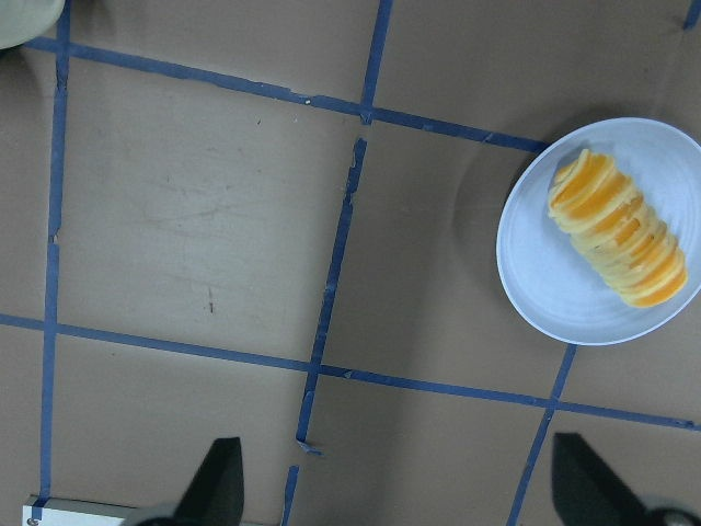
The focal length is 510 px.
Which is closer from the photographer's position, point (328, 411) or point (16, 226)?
point (16, 226)

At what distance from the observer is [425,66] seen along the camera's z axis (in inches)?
16.06

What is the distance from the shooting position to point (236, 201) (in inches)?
17.05

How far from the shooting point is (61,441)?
49.6 cm

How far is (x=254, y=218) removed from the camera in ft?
1.438

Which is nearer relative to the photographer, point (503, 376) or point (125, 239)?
point (125, 239)

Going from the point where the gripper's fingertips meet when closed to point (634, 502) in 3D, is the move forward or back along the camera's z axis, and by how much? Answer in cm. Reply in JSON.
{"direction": "back", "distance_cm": 4.9}

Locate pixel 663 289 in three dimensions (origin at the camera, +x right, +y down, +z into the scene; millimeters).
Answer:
(260, 23, 427)

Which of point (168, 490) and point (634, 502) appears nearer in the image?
point (634, 502)

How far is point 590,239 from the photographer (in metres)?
0.416

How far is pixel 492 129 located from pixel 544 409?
11.21 inches

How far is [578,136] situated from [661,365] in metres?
0.256

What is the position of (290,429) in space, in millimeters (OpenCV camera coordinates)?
(-64, 166, 504)

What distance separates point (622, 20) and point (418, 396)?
14.66 inches

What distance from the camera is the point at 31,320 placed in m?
0.456

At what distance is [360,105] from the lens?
415 mm

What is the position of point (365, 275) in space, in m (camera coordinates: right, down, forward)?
(0.009, 0.012, 0.459)

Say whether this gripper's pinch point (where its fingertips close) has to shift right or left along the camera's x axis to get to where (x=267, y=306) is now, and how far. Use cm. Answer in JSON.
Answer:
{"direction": "left", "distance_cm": 9.2}

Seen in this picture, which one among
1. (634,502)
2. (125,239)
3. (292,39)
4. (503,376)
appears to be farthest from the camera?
(503,376)

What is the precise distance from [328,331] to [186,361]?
0.136 meters

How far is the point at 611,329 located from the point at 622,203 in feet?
0.435

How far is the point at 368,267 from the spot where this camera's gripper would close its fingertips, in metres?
0.302

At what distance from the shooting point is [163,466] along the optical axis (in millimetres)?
510

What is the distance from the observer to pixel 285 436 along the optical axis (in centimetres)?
50.7

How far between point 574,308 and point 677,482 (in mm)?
258

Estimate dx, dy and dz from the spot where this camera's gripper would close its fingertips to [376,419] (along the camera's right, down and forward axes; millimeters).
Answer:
(9, 98, 345)

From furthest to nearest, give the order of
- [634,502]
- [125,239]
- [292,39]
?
[125,239] → [292,39] → [634,502]
